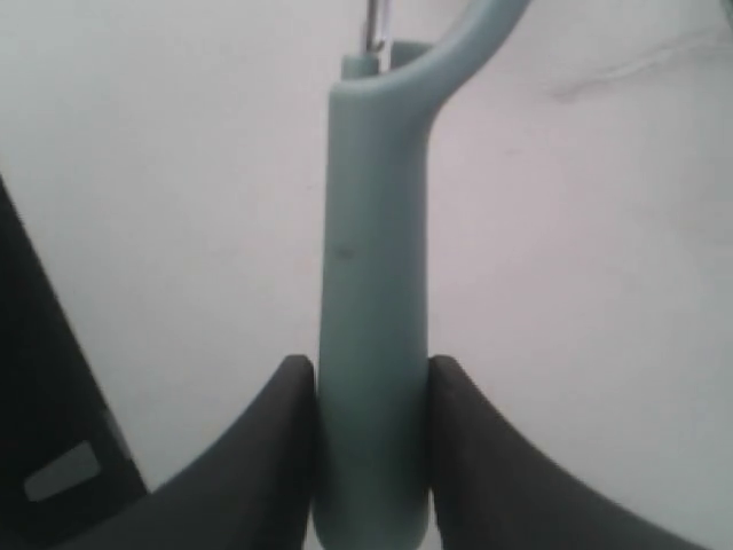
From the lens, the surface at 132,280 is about 23.9 cm away.
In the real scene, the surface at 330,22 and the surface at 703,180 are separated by 16.1 cm, point to point.
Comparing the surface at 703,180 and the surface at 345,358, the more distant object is the surface at 703,180.
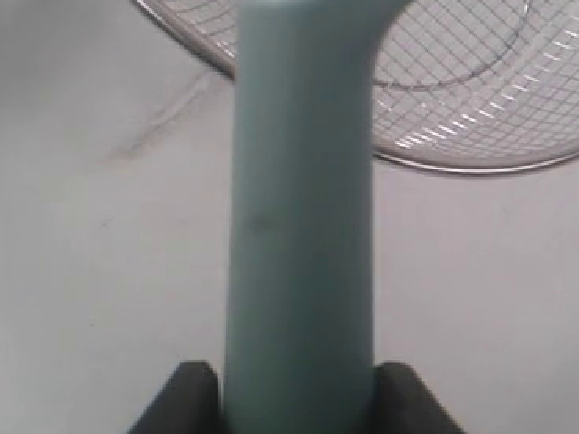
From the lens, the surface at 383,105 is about 31.1 cm away.
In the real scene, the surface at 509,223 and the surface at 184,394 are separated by 23.4 cm, point to point.
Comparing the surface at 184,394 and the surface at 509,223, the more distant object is the surface at 509,223.
